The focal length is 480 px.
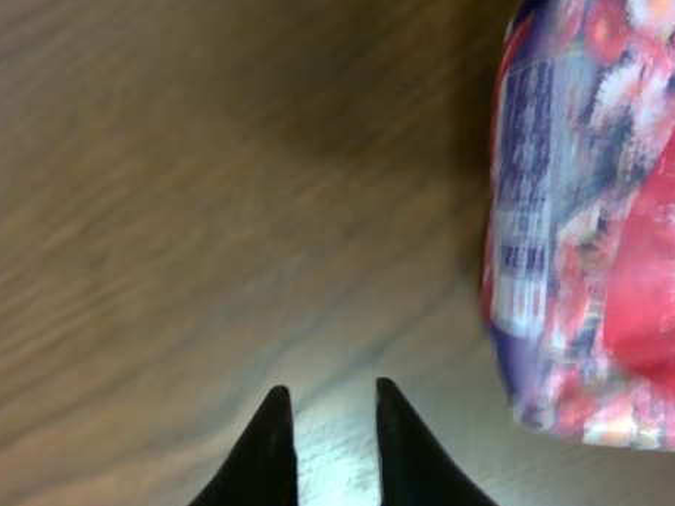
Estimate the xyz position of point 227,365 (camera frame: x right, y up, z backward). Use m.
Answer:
(-0.046, -0.046, -0.196)

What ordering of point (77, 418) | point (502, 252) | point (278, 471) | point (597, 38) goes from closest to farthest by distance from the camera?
point (278, 471) < point (597, 38) < point (502, 252) < point (77, 418)

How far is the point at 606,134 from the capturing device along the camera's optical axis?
12.1cm

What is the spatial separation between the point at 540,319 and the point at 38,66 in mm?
210

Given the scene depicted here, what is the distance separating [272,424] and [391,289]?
0.116 metres

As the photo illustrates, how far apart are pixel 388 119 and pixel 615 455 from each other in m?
0.154

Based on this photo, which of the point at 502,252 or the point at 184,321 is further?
the point at 184,321

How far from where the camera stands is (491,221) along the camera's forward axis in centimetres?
14.7

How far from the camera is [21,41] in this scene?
0.621 feet

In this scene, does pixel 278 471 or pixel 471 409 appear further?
pixel 471 409

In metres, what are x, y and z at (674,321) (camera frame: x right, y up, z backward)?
(0.087, -0.018, -0.125)

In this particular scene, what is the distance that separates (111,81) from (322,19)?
0.290ft

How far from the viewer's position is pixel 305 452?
197mm

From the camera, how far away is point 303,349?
192 mm

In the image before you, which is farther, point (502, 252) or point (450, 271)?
point (450, 271)

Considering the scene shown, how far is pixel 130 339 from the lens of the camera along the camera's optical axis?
198 mm

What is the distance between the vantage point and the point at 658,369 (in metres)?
0.129

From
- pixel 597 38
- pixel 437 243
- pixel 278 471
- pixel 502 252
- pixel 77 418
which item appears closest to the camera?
pixel 278 471

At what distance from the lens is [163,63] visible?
0.185 metres

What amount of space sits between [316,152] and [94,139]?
3.62 inches

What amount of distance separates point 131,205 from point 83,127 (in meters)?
0.038

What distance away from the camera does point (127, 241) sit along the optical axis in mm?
194

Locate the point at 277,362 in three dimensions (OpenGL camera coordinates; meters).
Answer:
(-0.025, -0.045, -0.194)
